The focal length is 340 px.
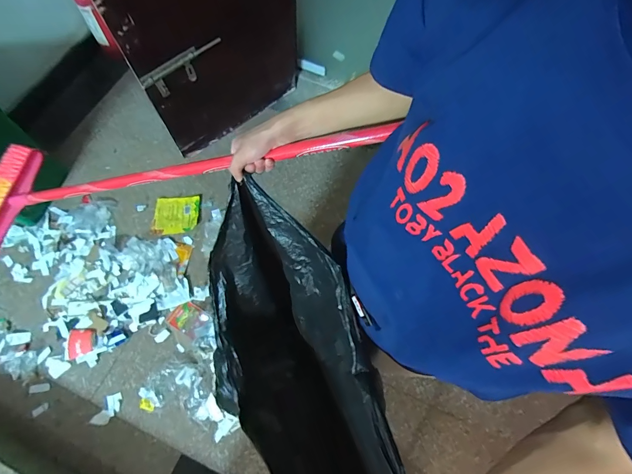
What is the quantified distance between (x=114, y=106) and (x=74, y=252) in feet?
2.513

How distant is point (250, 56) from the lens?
4.944 feet

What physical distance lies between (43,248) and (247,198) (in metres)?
1.138

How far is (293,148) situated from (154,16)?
89.8 centimetres

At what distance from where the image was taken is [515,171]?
210 millimetres

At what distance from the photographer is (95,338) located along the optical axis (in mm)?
1323

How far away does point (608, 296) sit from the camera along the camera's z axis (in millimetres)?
191

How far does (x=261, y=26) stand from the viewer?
4.865 ft

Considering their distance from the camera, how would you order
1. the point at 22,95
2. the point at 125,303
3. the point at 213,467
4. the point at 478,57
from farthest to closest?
the point at 22,95
the point at 125,303
the point at 213,467
the point at 478,57

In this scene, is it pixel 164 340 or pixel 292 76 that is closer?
pixel 164 340

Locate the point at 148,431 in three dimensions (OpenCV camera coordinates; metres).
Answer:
(-0.617, 0.720, 1.244)

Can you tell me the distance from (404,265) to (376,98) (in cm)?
25.4

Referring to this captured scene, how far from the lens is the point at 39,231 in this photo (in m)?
1.479

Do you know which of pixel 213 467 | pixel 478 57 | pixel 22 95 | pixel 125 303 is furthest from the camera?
pixel 22 95

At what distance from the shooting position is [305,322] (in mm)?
732

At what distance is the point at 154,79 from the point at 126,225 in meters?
0.658

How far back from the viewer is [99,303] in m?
1.368

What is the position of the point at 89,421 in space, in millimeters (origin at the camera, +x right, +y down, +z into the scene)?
(-839, 686, 1249)

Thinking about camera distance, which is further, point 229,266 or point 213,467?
point 213,467

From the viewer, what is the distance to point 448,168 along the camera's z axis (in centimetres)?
24.9

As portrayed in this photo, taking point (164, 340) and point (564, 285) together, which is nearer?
point (564, 285)

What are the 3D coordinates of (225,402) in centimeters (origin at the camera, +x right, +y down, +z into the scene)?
(-29.2, 53.8, 109.3)

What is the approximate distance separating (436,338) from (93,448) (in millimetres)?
1433
